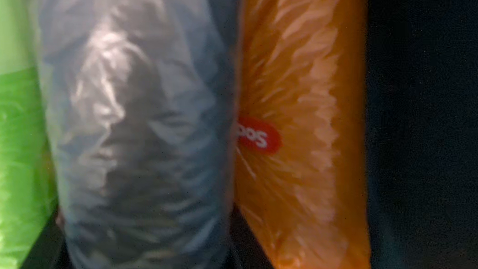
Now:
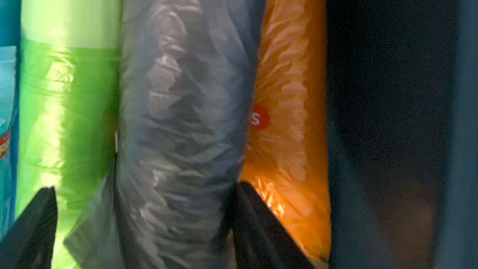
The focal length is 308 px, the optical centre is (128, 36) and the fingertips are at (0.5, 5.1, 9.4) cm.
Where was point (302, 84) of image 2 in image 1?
[328, 93]
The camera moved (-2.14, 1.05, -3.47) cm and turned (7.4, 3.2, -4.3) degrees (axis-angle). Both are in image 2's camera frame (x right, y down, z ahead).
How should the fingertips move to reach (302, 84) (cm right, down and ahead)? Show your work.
Same point in image 1: (328, 93)
Lens distortion: small
Corrected for the turn = (328, 93) rotated by (-7.4, -3.2, 4.3) degrees = (305, 147)
Disparity in y = 147 − 84 = 63 px
Pixels from centre = 147 − 36 = 111 px
Depth = (focal length × move down − pixels from centre × move ahead) / disparity = (308 × 1.05 − 111 × (-3.47)) / 63 = (323.4 − (-385.17)) / 63 = 708.57 / 63 = 11.2 cm
Right of the camera = (x − centre x) × depth / focal length = (302 − 128) × 11.2 / 308 = 6.3 cm
Down from the camera = (y − centre y) × depth / focal length = (84 − 36) × 11.2 / 308 = 1.7 cm
Offset = (right, down, depth) − fingertips = (6.3, 1.7, 11.2) − (0.5, 5.1, 9.4) = (5.8, -3.4, 1.8) cm
If I closed now, would that point be between the fingertips? no
